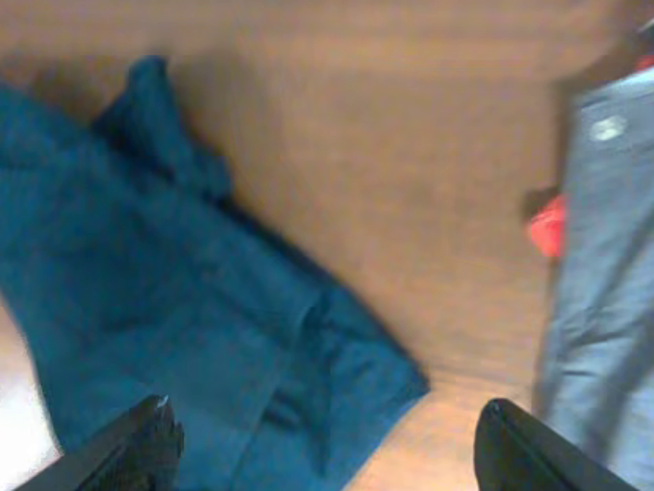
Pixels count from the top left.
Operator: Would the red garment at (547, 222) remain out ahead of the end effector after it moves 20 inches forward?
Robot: No
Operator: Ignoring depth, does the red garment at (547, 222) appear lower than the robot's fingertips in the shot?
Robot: No
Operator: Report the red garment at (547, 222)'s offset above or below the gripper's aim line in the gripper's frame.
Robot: 8.9 centimeters down
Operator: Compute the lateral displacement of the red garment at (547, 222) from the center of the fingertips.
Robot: 17.7 centimeters right
